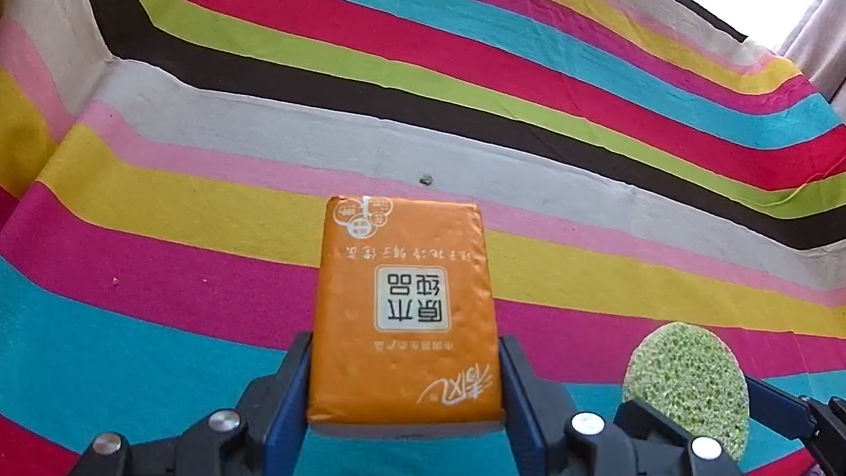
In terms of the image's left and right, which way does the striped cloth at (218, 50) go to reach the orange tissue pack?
right

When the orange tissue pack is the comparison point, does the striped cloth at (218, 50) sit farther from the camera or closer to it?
farther

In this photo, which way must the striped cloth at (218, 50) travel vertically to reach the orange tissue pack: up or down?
down

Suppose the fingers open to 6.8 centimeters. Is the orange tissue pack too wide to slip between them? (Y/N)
N.

